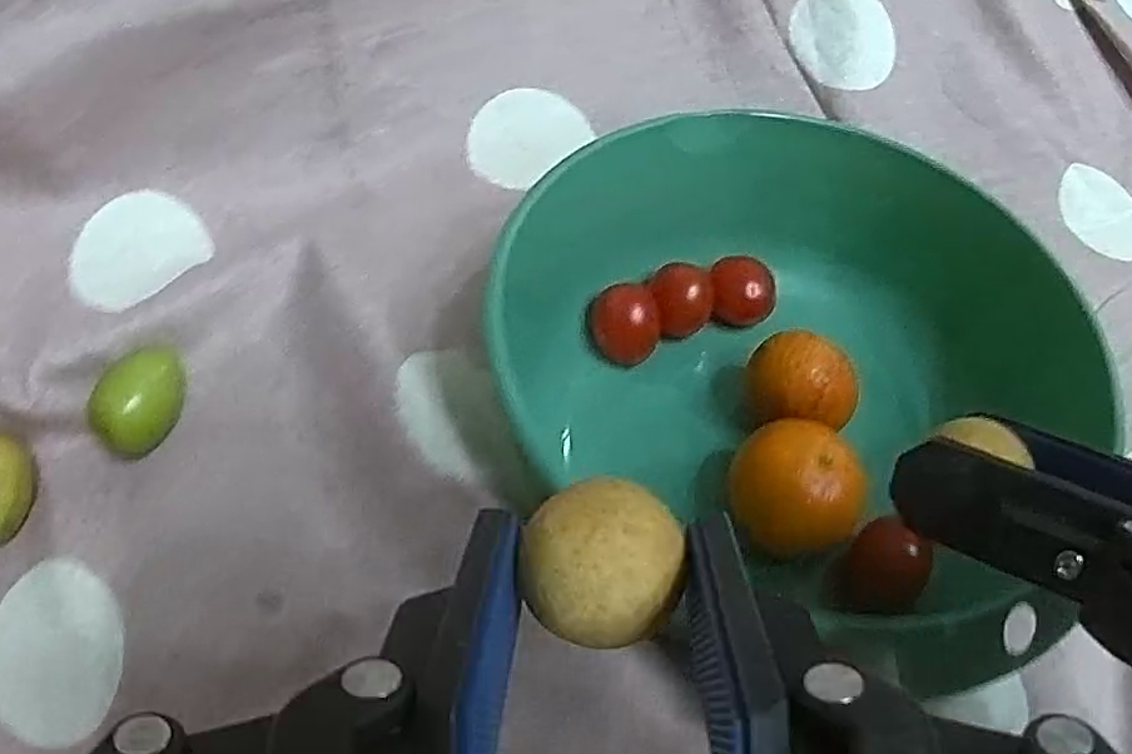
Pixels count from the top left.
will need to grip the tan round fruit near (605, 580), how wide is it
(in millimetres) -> 24 millimetres.
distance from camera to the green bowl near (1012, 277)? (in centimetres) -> 26.5 centimetres.
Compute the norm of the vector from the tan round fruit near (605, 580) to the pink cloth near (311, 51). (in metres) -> 0.311 metres.
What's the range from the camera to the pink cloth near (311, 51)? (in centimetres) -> 32.3 centimetres.
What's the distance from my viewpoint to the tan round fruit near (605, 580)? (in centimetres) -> 10.3 centimetres.
